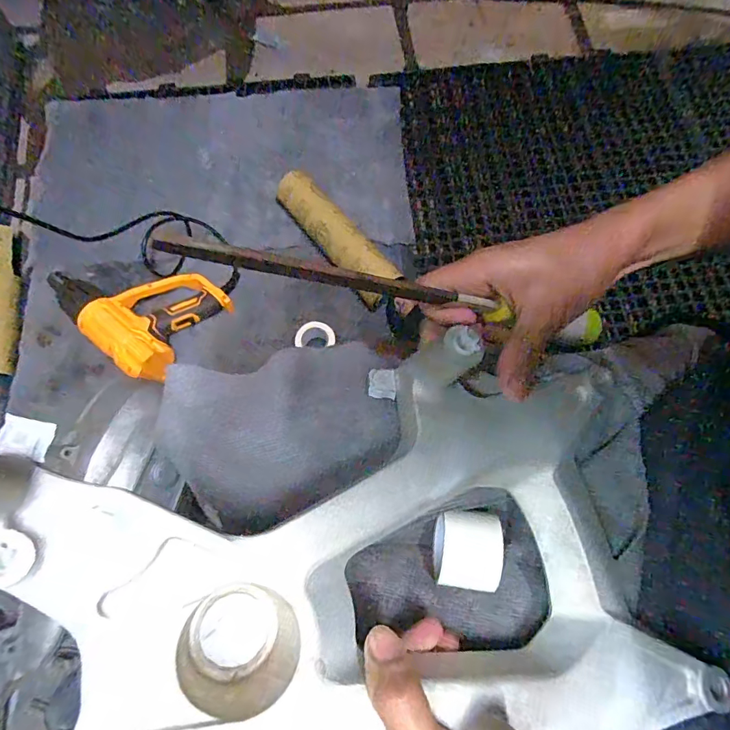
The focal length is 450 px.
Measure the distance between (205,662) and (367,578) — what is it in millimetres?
100

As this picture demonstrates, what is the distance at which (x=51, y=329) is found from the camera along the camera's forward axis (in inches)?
29.53

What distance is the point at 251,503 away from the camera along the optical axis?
0.945ft

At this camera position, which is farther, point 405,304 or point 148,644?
point 405,304

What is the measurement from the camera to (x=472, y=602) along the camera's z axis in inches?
11.20

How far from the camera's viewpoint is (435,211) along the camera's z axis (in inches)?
33.24

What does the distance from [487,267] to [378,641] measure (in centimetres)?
20.9

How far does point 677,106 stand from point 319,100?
25.88 inches

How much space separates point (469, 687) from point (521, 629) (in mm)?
70

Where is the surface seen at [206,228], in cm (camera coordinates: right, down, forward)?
(-26.7, -23.0, 75.7)

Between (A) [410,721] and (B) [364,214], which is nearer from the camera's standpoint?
(A) [410,721]

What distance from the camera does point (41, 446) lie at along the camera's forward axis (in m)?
0.20

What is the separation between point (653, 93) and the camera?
2.549 ft

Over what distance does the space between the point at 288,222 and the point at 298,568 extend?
710 millimetres

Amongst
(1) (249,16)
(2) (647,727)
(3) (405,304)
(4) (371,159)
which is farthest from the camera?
(1) (249,16)

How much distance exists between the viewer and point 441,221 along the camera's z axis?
2.747 ft

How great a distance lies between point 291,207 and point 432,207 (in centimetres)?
26.6

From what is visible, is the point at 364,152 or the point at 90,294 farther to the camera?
the point at 364,152

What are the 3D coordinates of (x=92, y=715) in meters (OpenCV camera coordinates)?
(-0.109, 0.140, 0.180)

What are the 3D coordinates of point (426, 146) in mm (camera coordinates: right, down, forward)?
(119, -427, 876)

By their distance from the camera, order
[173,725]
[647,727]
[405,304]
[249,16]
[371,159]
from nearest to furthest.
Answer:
[173,725]
[647,727]
[405,304]
[371,159]
[249,16]

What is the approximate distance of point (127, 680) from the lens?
187 millimetres

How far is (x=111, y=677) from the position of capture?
18.6cm
